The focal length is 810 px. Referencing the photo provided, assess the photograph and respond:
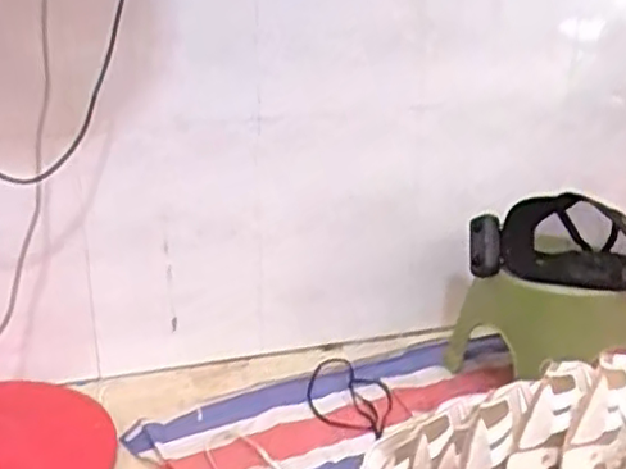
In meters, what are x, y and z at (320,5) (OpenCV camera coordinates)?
(0.011, -0.359, 1.267)

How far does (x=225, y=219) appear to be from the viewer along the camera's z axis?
1.576m

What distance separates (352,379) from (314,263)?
10.38 inches

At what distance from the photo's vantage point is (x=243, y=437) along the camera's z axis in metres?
1.355

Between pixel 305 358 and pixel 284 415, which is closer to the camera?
pixel 284 415

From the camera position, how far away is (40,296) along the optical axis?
60.13 inches

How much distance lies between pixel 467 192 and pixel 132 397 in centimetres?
75.7

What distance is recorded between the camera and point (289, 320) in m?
1.683

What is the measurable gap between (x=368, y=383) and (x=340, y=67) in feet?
1.899

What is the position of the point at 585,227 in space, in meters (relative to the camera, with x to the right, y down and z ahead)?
(0.453, -0.012, 1.357)

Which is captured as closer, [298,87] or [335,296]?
[298,87]

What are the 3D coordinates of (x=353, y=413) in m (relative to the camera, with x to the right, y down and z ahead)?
(0.070, 0.312, 1.411)

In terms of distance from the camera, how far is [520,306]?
1.374 metres

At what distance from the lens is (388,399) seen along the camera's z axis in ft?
4.802

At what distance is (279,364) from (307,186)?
36.1 cm

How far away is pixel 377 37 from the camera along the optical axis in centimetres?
139.0

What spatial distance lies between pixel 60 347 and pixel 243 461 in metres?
0.509

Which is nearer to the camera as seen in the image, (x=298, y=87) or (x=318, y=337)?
(x=298, y=87)

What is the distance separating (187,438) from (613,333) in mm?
722

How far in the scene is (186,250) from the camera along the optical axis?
5.210ft

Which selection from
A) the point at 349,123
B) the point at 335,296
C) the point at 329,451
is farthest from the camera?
the point at 335,296

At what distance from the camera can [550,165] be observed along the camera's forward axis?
1.598m

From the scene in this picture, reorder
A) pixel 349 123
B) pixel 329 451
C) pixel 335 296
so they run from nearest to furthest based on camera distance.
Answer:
pixel 329 451 < pixel 349 123 < pixel 335 296
